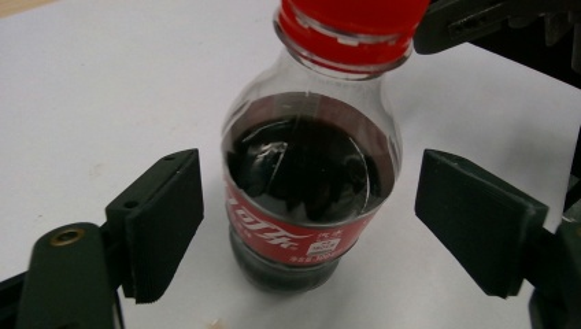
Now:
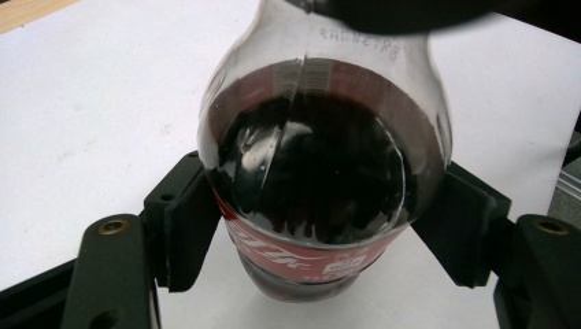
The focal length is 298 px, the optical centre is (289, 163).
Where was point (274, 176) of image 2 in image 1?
moved
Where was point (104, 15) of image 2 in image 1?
[44, 31]
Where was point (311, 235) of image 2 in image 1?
moved
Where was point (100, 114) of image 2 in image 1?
[14, 149]
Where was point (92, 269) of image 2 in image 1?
on the gripper
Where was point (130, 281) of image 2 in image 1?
on the gripper
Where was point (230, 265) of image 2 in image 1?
out of view
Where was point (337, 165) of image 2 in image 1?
moved
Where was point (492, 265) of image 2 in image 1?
on the gripper
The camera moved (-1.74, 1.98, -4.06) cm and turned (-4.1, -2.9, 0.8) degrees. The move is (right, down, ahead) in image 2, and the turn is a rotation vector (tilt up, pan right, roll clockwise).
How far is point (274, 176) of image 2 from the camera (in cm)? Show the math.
Same point in image 1: it moved, so can't triangulate
Depth by eye ≈ 6.9 cm
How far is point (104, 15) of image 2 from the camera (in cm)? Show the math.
Same point in image 1: (44, 31)
Lens distortion: small
With the camera's turn undone = (44, 31) rotated by (4.1, 2.9, -0.8) degrees = (59, 14)
Shift in x = 59 - 104 = -45 px
Pixels from centre = 59 - 289 = -230 px
Depth = (focal length * move right - pixels from centre * move ahead) / shift = (298 * (-1.74) - (-230) * (-4.06)) / (-45) = (-518.52 - 933.8) / (-45) = -1452.32 / (-45) = 32.3 cm
